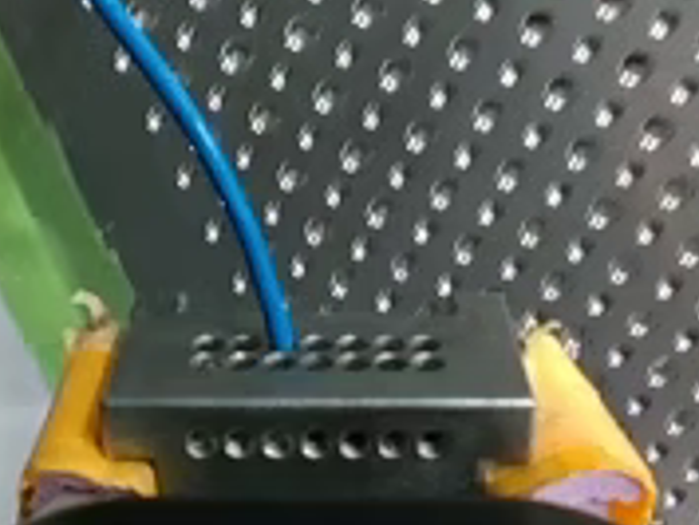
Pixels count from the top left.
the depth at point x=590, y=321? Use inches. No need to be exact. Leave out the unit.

14

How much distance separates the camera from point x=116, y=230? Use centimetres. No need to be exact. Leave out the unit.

36

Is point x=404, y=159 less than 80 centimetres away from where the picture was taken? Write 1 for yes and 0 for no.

1

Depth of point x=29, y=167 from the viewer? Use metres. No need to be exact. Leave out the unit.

0.35

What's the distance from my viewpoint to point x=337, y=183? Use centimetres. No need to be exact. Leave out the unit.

35

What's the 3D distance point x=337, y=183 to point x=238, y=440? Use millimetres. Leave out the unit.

240

